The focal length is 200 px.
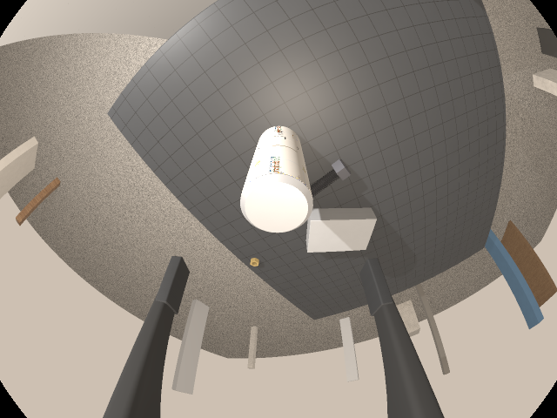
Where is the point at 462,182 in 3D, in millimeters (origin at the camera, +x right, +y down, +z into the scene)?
(341, -49, 266)

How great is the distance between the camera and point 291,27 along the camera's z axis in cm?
16.0

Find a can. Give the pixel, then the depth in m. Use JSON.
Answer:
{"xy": [277, 184], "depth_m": 0.131}

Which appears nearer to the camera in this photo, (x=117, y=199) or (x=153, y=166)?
(x=153, y=166)

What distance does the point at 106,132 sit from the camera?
95.3cm

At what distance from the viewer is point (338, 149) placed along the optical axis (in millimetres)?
250

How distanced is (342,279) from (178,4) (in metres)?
0.841

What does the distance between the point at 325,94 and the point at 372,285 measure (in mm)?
207

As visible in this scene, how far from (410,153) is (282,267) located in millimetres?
315

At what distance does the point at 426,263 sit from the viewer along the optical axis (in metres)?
0.409

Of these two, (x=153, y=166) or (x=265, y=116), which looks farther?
(x=153, y=166)

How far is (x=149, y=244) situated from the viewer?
1.596 m

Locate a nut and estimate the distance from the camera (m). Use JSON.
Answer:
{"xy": [254, 261], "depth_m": 0.380}

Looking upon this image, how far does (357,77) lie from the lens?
19.1cm

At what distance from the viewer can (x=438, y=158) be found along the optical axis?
24.4cm

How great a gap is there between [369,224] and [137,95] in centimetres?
38.6

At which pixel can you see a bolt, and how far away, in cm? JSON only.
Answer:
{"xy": [331, 177], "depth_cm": 25.5}

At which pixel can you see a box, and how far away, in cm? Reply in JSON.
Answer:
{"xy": [339, 229], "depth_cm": 29.6}

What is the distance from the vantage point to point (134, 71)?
749mm

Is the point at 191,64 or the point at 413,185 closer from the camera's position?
the point at 191,64

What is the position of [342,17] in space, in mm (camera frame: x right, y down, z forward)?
(71, -213, 147)
